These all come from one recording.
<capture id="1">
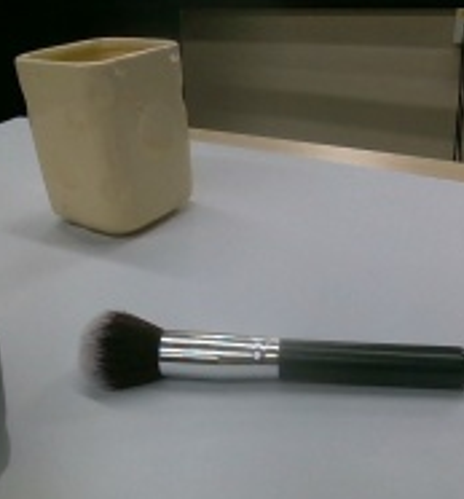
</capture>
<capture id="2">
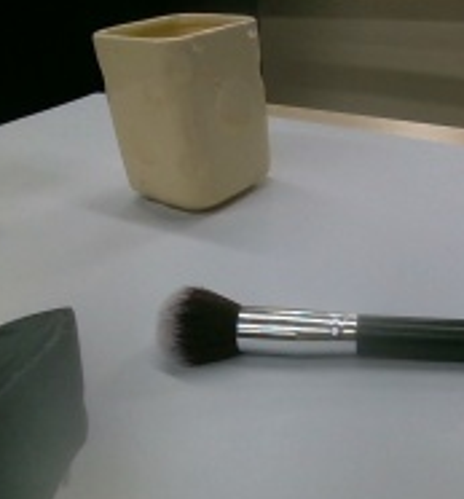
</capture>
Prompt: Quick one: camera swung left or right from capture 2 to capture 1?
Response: right

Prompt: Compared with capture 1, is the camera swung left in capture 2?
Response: yes

